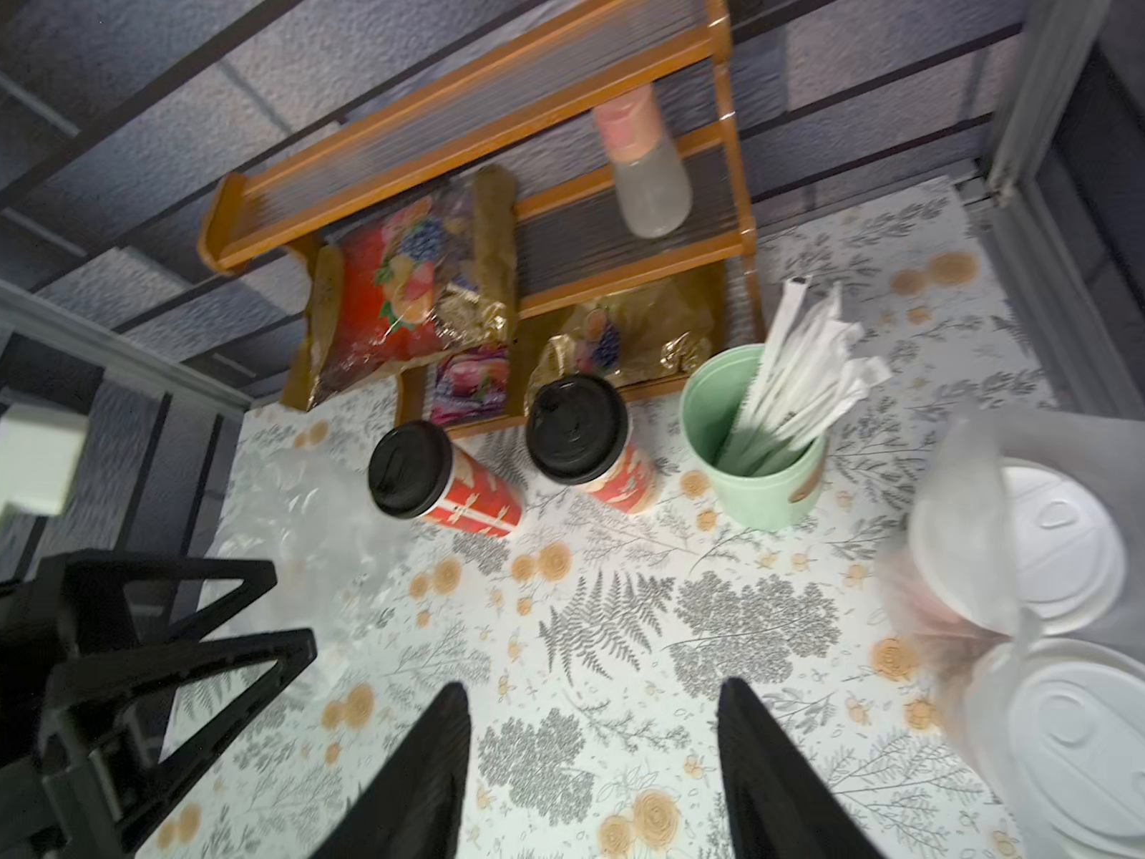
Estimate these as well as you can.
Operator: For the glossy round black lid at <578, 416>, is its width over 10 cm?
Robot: nope
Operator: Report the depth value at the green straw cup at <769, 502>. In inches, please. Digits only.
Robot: 15.1
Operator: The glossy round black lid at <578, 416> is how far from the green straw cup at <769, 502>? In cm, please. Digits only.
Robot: 16.5
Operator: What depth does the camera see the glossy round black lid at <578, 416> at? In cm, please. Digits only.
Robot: 38.0
